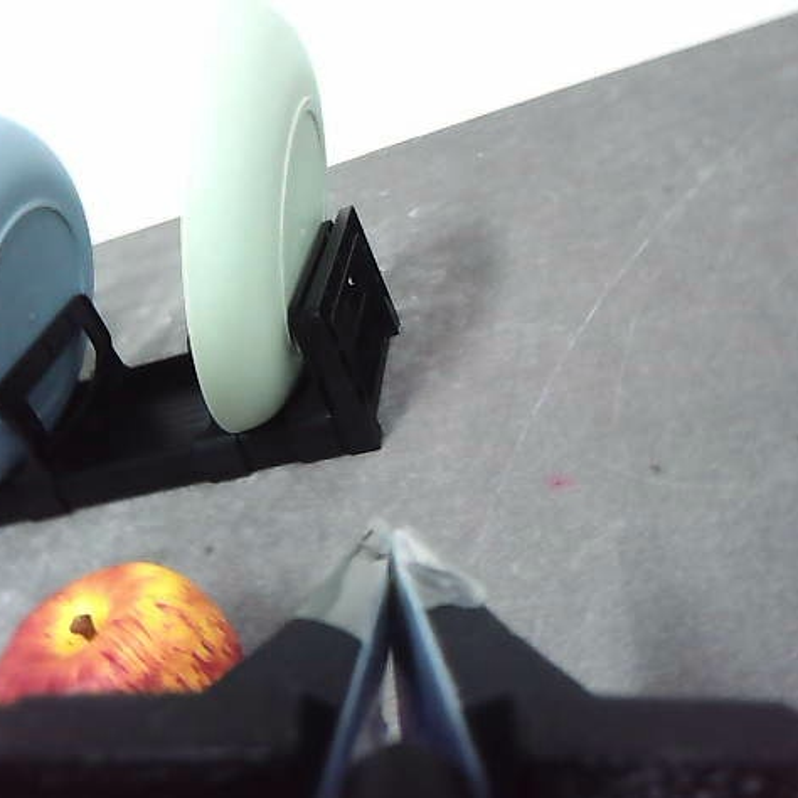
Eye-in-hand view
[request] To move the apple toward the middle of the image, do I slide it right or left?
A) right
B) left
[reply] A) right
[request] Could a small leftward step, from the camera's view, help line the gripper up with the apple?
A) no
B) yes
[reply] B) yes
